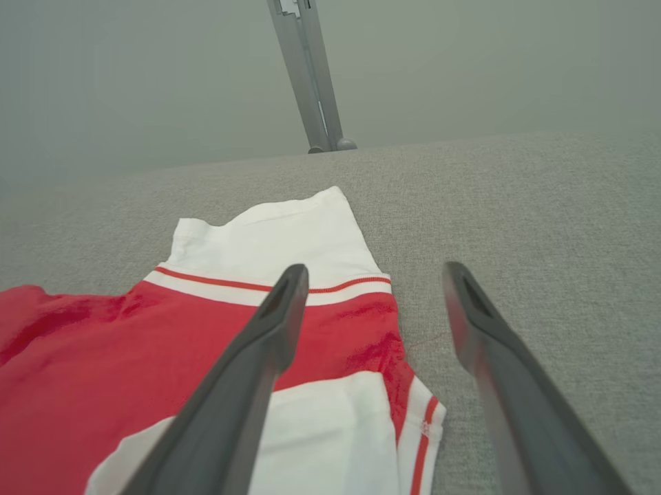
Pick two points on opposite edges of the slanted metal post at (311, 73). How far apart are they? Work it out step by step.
Real size ≈ 6.7 cm
Opposite edges: (289, 80), (329, 69)
Apparent size = √((329 - 289)² + (80 - 69)²) = 41 px
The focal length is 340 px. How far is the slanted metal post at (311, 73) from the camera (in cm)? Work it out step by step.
Distance from the camera = focal length × real size / apparent size = 340 × 6.7 / 41 = 55.6 cm
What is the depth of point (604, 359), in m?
0.16
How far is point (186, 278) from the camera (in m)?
0.23
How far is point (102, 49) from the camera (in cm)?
54.5
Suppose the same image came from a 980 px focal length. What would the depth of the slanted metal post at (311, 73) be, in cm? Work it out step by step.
Distance from the camera = focal length × real size / apparent size = 980 × 6.7 / 41 = 160.1 cm
